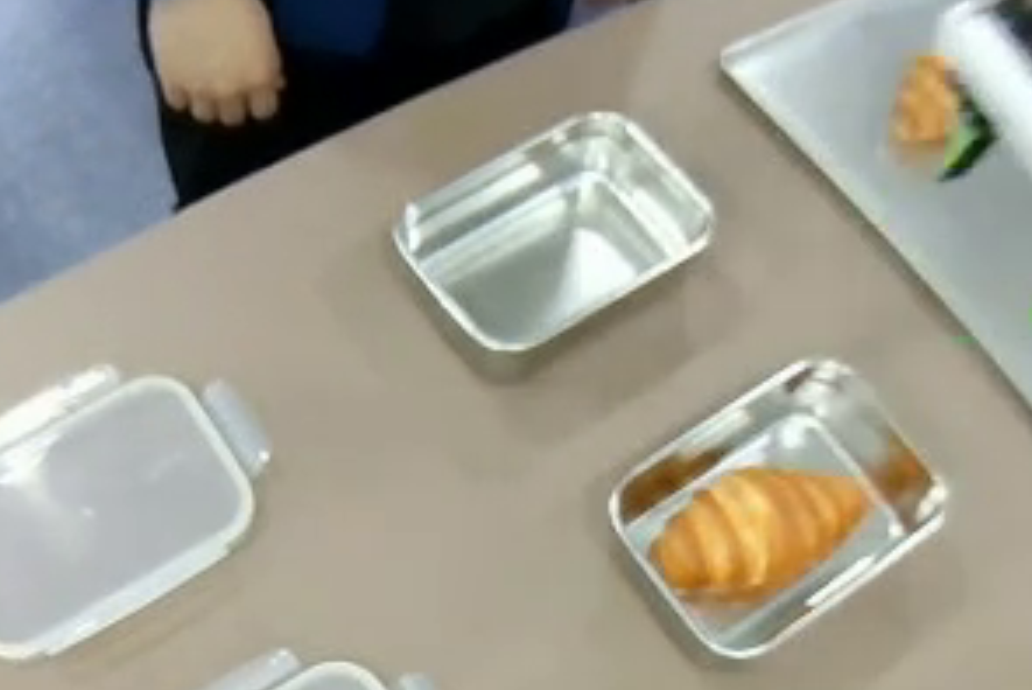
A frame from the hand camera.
In this image, the depth of the tray near column 988, row 239 is roughly 0.83 metres.
The croissant-shaped bread near column 753, row 530 measures 0.07 metres across.
The z-distance from the camera to the container near column 816, row 418 is 0.76 metres.
In camera coordinates, the croissant-shaped bread near column 753, row 530 has a depth of 0.70 metres.
